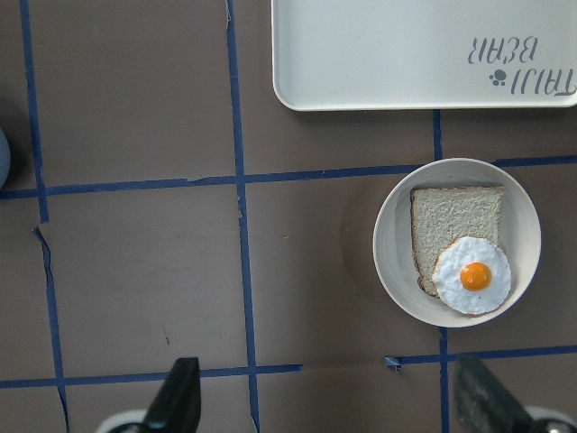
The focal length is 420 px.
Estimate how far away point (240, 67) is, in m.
0.50
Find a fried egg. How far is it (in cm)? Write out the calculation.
Pixel: (471, 272)
Edge pixels: (442, 253), (504, 299)
Apparent size = sqrt((504 - 442)^2 + (299 - 253)^2) = 77 px
Physical size ≈ 9.4 cm
Depth = focal length * physical size / apparent size = 420 * 9.4 / 77 = 51.3 cm
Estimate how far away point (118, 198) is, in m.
0.51
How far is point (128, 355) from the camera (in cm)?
52.3
